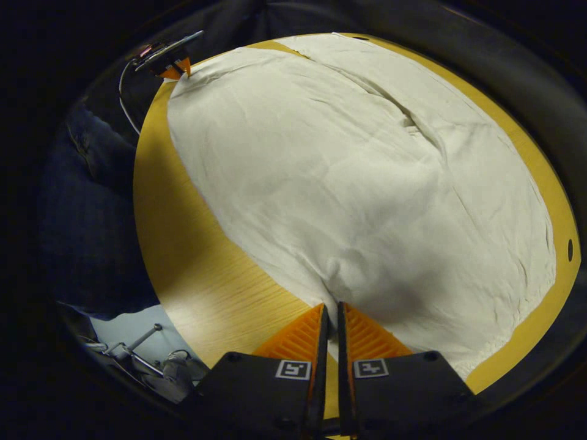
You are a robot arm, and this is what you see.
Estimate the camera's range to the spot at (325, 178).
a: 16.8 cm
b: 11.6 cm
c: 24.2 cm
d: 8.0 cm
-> a
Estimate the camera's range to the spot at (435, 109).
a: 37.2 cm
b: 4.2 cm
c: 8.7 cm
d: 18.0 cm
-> d
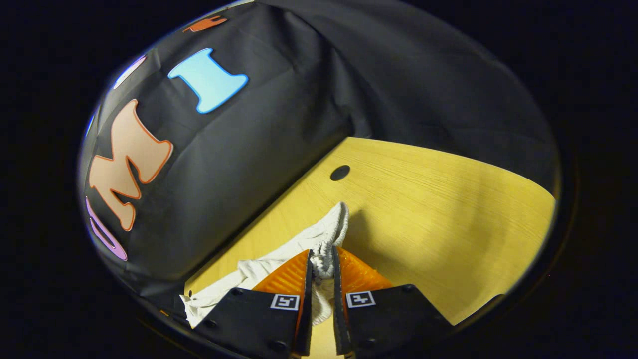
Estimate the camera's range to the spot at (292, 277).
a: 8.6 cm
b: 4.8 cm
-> a
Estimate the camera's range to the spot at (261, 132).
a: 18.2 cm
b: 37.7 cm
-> b
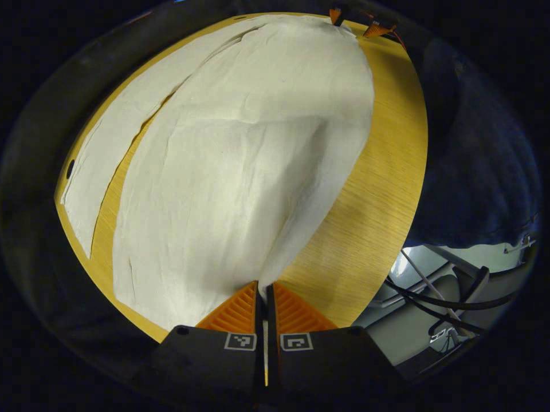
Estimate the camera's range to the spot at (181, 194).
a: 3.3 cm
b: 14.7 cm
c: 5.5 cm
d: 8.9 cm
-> b
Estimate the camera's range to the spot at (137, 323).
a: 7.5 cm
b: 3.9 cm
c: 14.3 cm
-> c
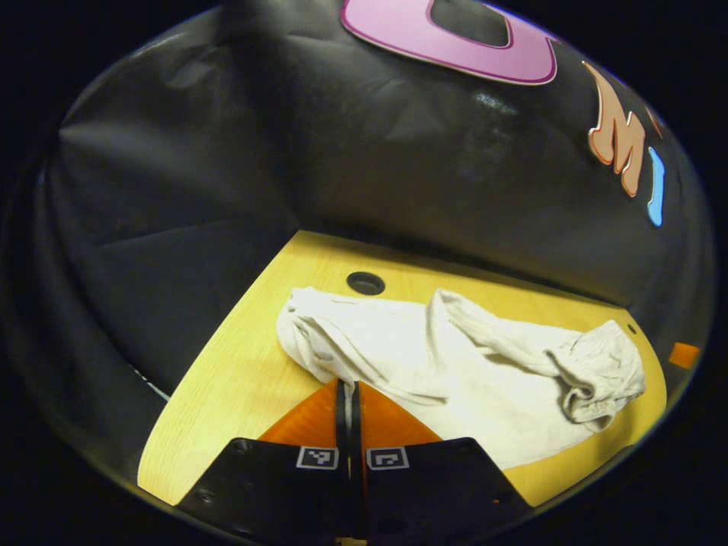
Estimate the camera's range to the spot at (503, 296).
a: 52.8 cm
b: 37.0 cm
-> b
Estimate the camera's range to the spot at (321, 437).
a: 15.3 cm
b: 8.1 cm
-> b
